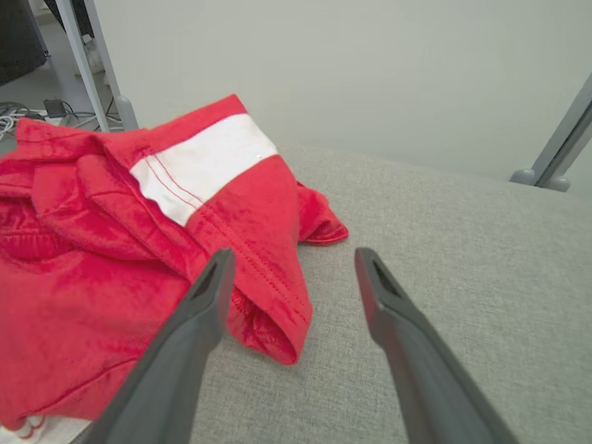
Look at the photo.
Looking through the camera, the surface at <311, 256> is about 0.23 m away.
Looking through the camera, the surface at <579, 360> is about 0.17 m away.
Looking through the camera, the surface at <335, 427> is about 0.15 m away.
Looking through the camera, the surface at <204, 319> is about 0.08 m away.
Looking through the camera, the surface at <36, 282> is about 0.14 m away.
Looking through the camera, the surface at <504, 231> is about 0.27 m away.
